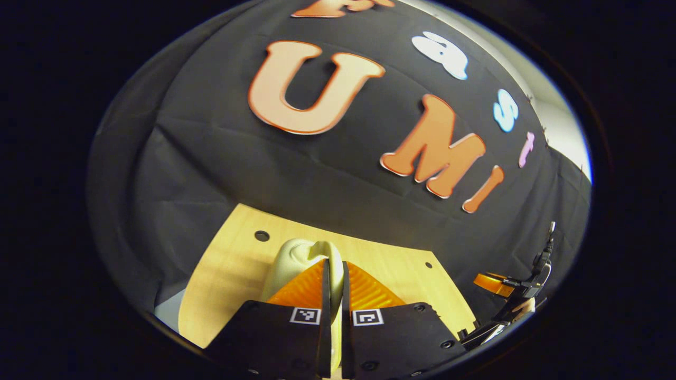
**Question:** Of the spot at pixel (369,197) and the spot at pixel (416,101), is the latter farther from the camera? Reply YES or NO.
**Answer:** NO.

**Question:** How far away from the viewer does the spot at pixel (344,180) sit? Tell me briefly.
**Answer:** From where the picture was taken, the spot at pixel (344,180) is about 45.0cm away.

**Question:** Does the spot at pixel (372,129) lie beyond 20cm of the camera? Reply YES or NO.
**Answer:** YES.

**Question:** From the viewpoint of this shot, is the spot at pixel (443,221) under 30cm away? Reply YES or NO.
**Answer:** NO.

